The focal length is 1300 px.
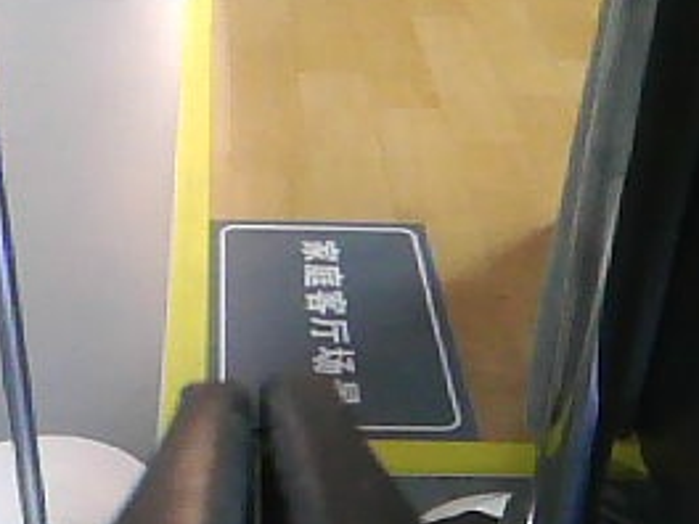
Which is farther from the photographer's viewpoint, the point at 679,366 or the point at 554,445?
the point at 679,366

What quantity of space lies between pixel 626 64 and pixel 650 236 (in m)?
0.137

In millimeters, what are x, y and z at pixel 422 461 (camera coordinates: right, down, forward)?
(77, 217, 1473)

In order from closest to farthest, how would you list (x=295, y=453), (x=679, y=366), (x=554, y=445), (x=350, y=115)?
1. (x=295, y=453)
2. (x=554, y=445)
3. (x=679, y=366)
4. (x=350, y=115)

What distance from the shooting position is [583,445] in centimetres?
113.8

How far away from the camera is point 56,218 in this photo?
6.053 feet

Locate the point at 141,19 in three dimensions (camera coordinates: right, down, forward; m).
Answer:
(-0.394, -0.458, 2.427)

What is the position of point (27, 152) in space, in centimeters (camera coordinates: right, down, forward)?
(-50.1, -17.0, 200.2)

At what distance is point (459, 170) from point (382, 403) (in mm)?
573

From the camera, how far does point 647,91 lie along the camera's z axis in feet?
3.135

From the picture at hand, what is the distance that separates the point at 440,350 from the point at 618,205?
65.2 centimetres

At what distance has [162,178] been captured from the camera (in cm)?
194.5

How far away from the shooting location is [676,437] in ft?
4.487

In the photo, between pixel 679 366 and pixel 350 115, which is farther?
pixel 350 115

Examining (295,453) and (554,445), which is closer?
(295,453)

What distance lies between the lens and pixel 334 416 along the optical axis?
113mm

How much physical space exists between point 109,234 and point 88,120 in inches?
13.58

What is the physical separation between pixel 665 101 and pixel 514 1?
1.652 meters

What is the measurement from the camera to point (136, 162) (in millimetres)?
1980

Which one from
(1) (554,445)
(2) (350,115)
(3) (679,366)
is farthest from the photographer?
(2) (350,115)

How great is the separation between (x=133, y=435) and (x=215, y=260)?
0.355m

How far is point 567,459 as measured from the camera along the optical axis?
115.4cm

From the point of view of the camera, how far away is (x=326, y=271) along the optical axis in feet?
5.780
